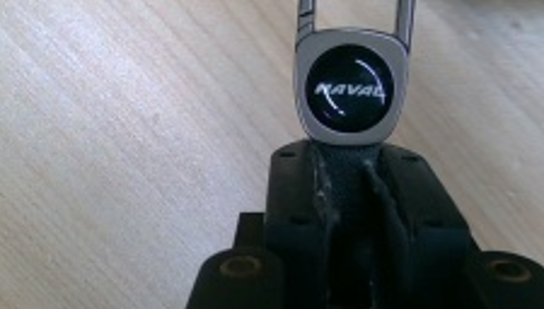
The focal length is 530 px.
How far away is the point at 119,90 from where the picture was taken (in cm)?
15.3

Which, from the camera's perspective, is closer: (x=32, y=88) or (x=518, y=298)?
(x=518, y=298)

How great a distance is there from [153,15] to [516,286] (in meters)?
0.12

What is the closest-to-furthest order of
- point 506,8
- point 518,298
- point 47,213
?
point 518,298 → point 506,8 → point 47,213

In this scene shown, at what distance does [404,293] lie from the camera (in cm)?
7.7

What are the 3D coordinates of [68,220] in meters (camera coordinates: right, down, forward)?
(-0.060, 0.020, 0.159)

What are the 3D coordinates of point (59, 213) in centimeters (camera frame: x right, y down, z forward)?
(-6.3, 1.8, 15.9)

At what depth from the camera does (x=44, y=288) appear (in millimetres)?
163

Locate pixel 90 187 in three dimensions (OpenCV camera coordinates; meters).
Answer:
(-0.053, 0.010, 0.158)

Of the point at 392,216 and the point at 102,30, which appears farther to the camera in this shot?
the point at 102,30

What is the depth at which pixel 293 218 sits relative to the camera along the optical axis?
79 mm

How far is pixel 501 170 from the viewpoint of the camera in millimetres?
145

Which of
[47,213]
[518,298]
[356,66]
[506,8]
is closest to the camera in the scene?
[518,298]

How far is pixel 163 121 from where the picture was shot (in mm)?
153

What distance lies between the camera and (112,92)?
0.15 metres

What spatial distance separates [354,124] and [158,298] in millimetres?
98

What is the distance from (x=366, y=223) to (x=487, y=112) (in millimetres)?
72

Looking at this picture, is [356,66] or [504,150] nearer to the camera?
[356,66]

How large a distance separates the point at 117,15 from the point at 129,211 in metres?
0.06

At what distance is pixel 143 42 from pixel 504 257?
0.11 metres

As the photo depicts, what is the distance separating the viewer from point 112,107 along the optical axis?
0.15 meters

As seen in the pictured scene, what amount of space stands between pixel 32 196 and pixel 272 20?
8.8 centimetres

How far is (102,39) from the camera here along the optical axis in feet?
0.50
